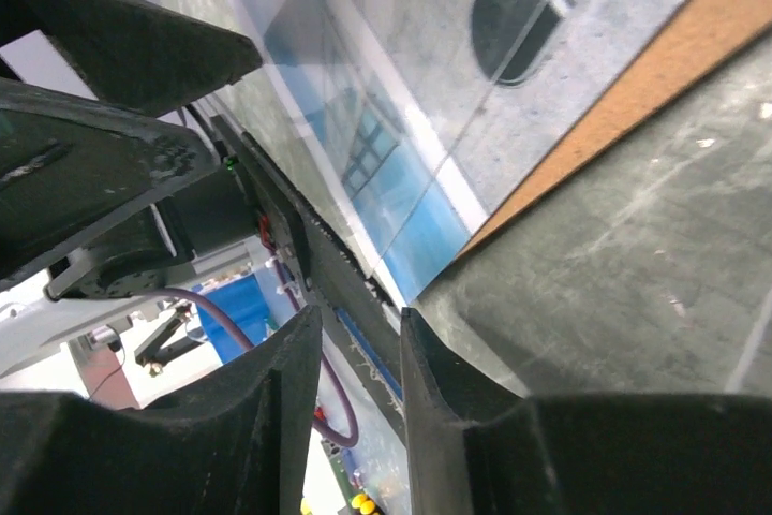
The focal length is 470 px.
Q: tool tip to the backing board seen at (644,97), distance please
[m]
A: 0.105
